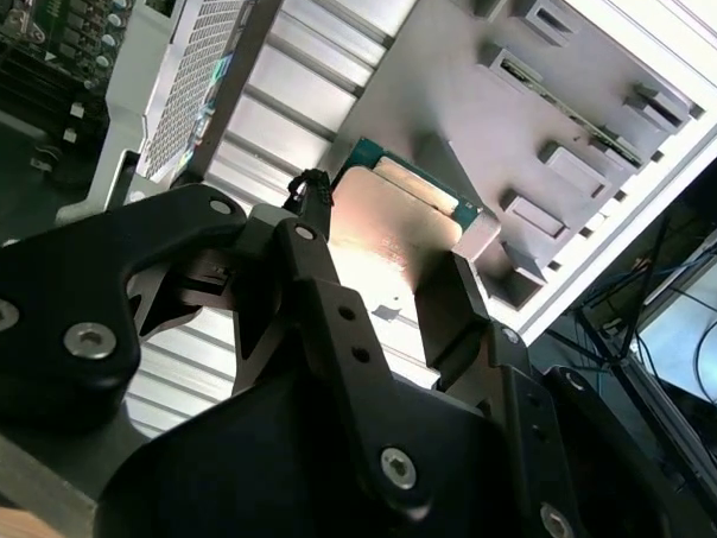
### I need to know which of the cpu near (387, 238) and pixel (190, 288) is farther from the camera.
the cpu near (387, 238)

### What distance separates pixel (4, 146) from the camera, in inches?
12.1in

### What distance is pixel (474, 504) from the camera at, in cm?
7.3cm

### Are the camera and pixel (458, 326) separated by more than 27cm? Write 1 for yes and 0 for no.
0

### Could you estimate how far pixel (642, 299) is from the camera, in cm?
120.2cm

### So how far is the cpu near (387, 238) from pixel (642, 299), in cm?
127.3cm

